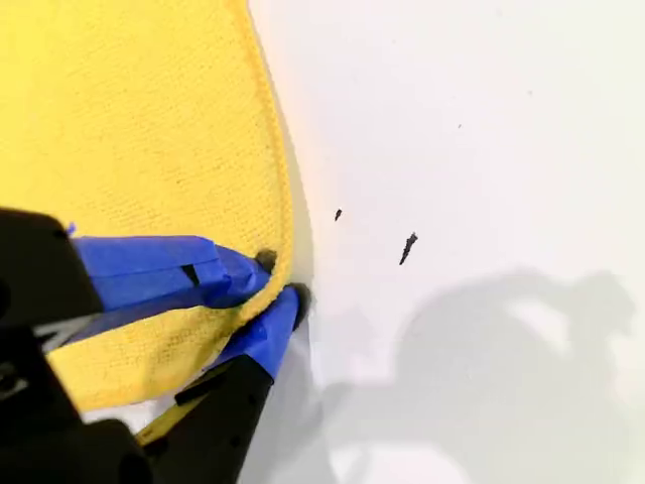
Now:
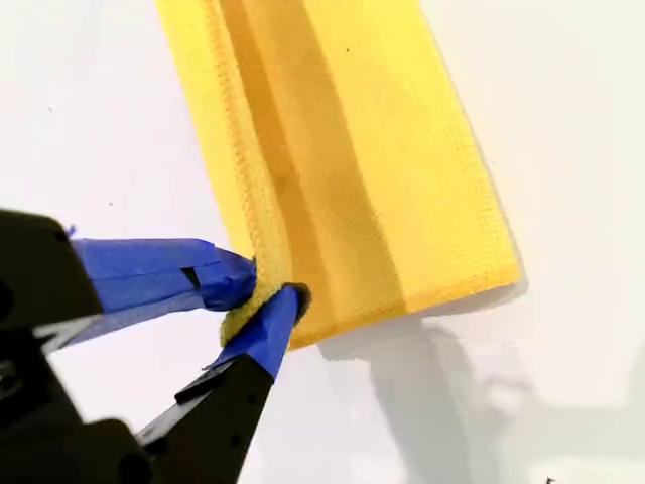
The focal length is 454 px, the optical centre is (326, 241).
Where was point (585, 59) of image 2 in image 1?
out of view
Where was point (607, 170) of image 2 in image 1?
out of view
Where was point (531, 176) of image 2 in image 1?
out of view
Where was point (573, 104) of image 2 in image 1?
out of view
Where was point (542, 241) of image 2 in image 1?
out of view
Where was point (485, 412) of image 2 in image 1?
out of view
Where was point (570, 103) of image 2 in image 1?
out of view
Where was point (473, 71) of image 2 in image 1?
out of view
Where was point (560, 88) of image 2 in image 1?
out of view
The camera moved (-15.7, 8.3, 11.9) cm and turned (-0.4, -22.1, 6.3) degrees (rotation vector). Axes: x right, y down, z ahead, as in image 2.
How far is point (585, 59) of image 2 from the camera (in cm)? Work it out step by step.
Same point in image 1: out of view, so can't triangulate
Depth ≈ 14.5 cm
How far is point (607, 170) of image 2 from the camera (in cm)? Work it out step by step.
Same point in image 1: out of view, so can't triangulate
Depth ≈ 14.4 cm
